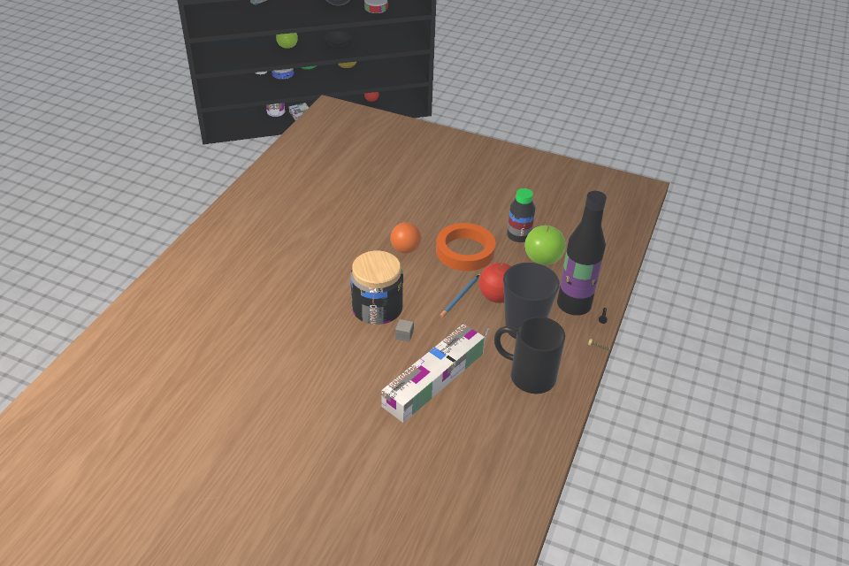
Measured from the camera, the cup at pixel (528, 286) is 1.41 m away.
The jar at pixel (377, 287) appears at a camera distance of 1.35 m.
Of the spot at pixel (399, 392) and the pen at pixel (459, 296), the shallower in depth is the spot at pixel (399, 392).
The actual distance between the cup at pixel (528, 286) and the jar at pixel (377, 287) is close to 0.25 m.
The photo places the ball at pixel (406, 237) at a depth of 1.51 m.
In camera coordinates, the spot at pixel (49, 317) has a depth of 2.52 m.
